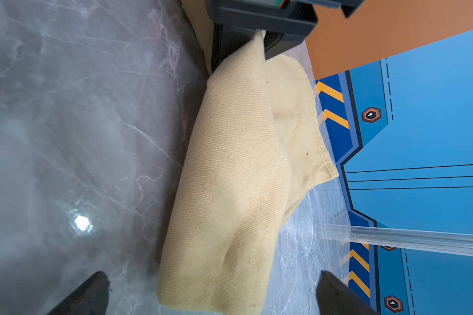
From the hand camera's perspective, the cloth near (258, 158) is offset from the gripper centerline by 2.3 cm up.
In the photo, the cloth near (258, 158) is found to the right of the gripper.
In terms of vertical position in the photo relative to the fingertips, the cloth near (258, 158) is further up.
